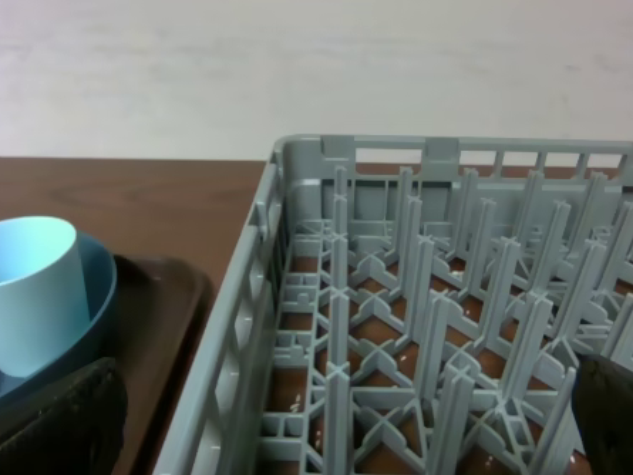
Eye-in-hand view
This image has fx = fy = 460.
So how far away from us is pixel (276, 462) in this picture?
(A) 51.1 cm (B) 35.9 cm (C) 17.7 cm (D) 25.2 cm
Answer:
D
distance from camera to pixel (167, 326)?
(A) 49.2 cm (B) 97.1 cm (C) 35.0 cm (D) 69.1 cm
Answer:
C
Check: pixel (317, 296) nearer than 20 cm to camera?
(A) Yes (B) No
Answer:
B
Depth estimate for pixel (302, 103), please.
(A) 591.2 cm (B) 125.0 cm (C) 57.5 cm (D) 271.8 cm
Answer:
C
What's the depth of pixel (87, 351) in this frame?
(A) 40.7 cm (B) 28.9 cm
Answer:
B
